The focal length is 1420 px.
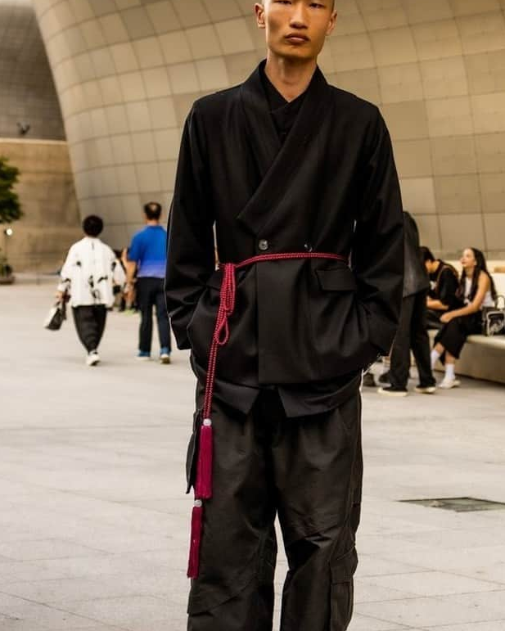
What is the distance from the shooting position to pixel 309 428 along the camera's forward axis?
4.00m

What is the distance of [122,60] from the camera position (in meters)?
39.2

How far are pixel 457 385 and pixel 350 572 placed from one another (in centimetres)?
1238

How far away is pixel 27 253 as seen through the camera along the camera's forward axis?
71.2 metres

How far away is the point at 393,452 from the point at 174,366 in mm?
7462

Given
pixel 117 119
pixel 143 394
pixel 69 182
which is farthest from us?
pixel 69 182

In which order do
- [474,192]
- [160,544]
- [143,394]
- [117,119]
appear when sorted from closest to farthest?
1. [160,544]
2. [143,394]
3. [474,192]
4. [117,119]

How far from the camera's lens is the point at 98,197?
138ft

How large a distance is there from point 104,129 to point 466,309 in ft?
85.5

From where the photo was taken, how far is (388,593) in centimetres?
600

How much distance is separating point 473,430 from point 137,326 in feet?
49.4

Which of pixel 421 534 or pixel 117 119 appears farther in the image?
pixel 117 119

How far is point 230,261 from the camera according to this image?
162 inches

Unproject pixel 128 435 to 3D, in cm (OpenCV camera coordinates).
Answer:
(-98, 95, 1128)

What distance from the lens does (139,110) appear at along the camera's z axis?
39.2 meters

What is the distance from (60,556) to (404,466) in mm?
3934

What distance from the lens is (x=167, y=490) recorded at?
8.62 m

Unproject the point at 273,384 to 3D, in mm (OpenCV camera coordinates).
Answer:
(59, 189, 3936)

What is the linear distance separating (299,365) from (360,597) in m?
2.29

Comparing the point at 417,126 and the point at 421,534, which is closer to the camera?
the point at 421,534

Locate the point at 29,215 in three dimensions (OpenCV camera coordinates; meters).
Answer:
(-11.11, -4.97, 70.99)

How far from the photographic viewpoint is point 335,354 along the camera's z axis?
3.97 meters
